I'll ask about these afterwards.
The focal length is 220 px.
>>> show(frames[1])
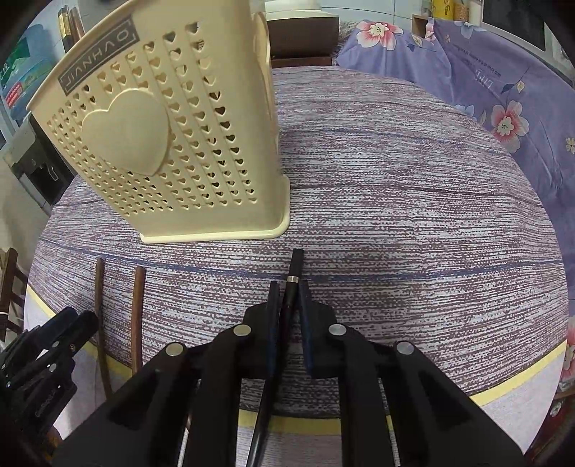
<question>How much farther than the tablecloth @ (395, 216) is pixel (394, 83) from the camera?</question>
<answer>134 millimeters.</answer>
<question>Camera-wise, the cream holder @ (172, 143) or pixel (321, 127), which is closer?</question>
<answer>The cream holder @ (172, 143).</answer>
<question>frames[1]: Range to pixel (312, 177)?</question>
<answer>178 millimeters.</answer>
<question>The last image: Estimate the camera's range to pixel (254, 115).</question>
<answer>79 millimeters.</answer>
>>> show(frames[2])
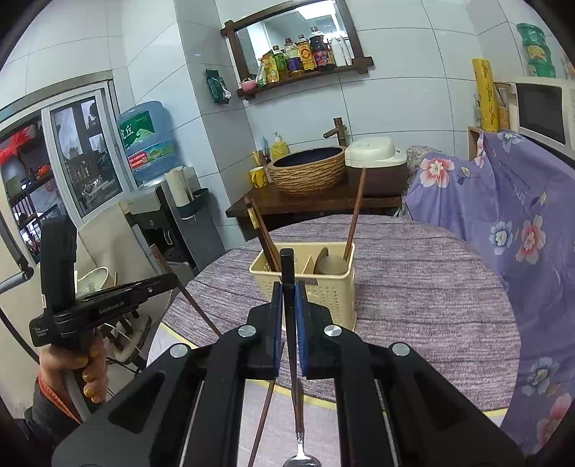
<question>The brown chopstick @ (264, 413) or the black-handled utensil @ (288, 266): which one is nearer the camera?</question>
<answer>The black-handled utensil.</answer>
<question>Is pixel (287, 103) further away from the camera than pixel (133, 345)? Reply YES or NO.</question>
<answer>YES.</answer>
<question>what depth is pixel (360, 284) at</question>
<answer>427 millimeters.</answer>
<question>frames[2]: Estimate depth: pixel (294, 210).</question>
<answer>898 millimeters.</answer>
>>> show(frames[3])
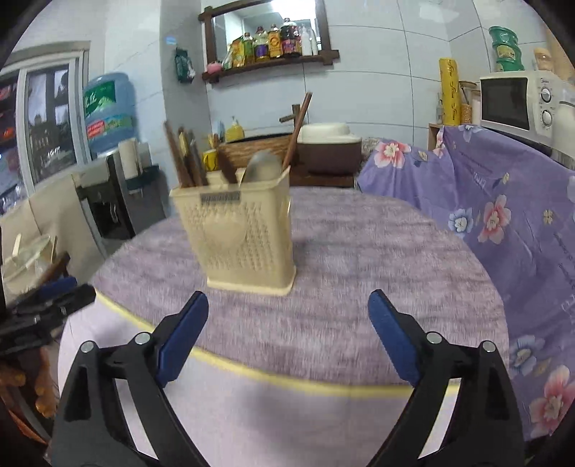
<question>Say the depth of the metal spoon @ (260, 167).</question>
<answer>210 millimeters.</answer>
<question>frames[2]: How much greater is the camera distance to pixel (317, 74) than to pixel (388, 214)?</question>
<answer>123 millimeters.</answer>
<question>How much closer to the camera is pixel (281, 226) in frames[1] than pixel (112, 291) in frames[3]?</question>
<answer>157 millimeters.</answer>
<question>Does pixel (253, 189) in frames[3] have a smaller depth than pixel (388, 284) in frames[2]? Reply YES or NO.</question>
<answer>YES.</answer>
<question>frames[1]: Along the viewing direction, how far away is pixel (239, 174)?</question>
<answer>104 millimeters.</answer>
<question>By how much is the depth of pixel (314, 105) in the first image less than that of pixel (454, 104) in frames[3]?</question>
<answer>425 millimeters.</answer>
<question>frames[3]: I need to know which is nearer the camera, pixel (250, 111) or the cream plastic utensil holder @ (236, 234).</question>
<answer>The cream plastic utensil holder @ (236, 234).</answer>
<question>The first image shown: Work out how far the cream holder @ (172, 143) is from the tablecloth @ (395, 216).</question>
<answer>148 millimeters.</answer>
